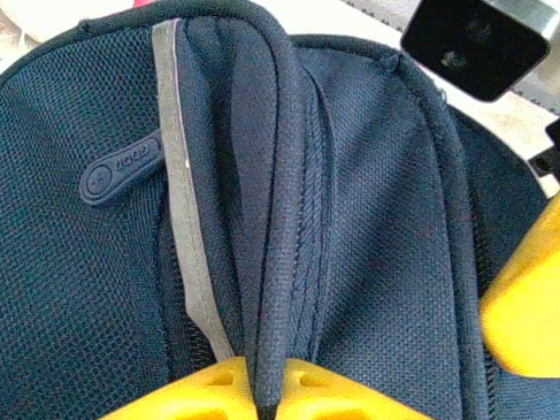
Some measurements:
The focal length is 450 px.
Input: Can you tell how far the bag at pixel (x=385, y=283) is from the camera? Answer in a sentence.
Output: The bag at pixel (x=385, y=283) has a depth from the camera of 10.7 centimetres.
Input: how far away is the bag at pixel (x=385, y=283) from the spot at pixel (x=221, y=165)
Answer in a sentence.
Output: The actual distance between the spot at pixel (x=221, y=165) and the bag at pixel (x=385, y=283) is close to 5.1 centimetres.
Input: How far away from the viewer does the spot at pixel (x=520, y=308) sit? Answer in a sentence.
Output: From the viewpoint of this photo, the spot at pixel (x=520, y=308) is 8.7 centimetres away.
